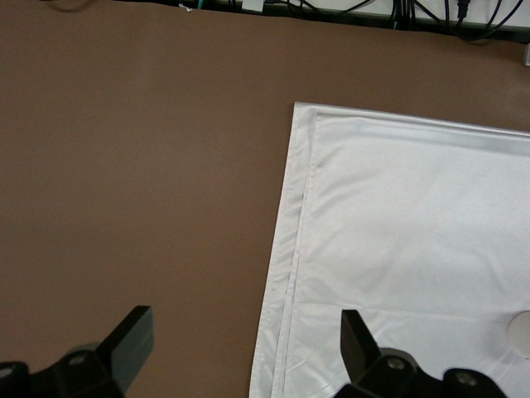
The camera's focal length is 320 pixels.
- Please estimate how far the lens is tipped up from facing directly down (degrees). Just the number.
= 3
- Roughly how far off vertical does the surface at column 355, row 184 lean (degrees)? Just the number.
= 89
